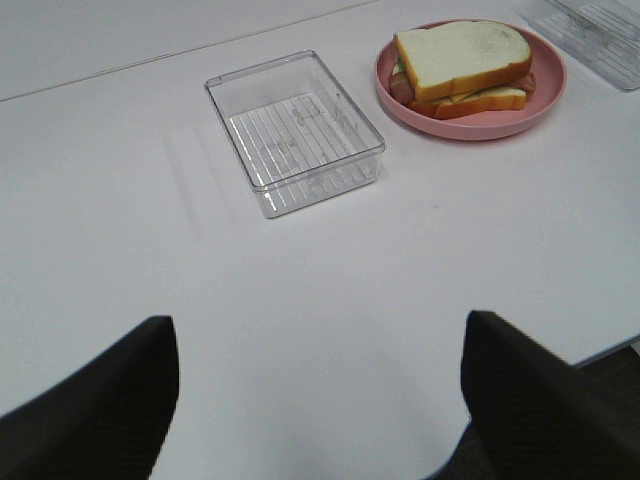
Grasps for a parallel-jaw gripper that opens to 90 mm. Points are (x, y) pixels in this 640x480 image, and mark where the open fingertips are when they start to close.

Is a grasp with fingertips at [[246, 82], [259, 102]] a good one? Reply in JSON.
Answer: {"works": true}

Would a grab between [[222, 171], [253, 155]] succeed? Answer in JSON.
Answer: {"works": true}

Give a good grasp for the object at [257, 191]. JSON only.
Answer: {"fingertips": [[326, 127], [382, 129]]}

